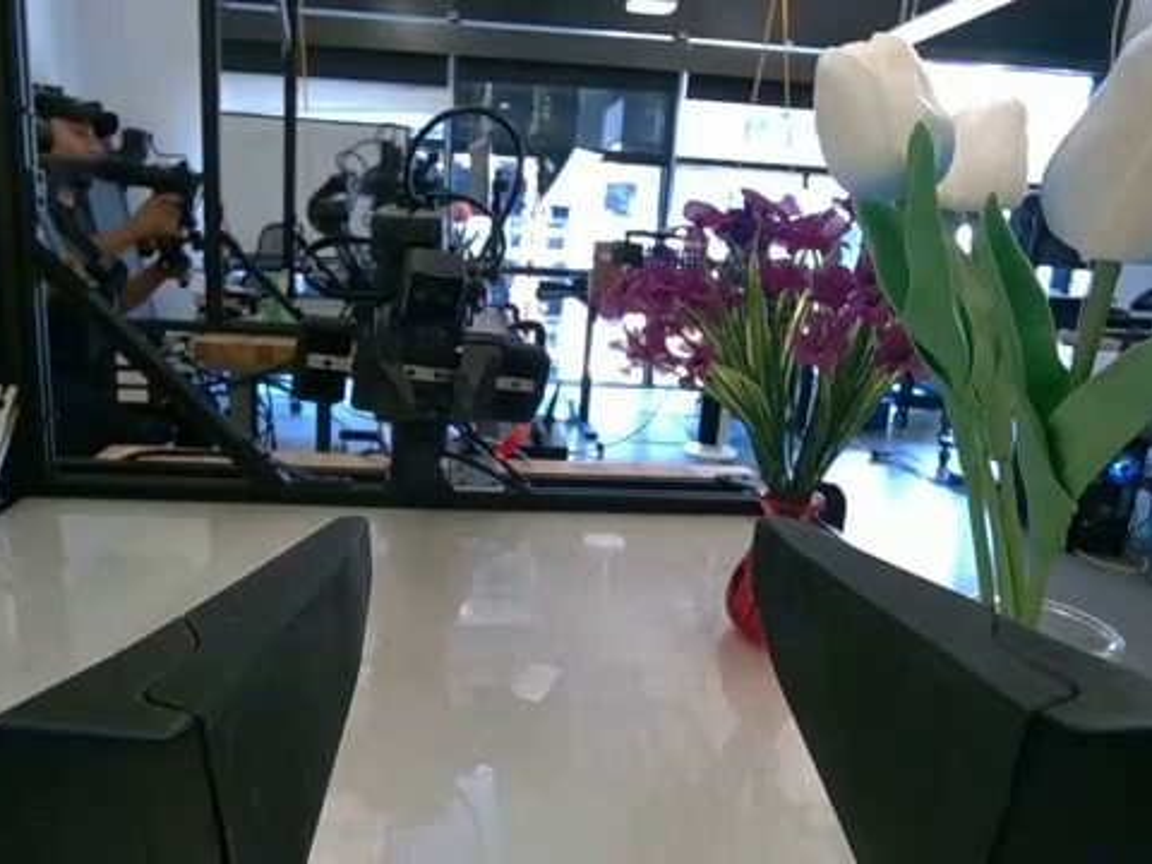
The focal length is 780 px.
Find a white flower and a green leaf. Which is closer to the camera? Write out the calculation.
White flower: pixel (877, 97), depth ≈ 21.6 cm
Green leaf: pixel (1105, 411), depth ≈ 19.6 cm
Comparison: 19.6 < 21.6
Closer to the camera: green leaf
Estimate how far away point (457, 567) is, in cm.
62.0
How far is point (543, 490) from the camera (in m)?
0.78
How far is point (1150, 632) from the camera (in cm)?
246.9
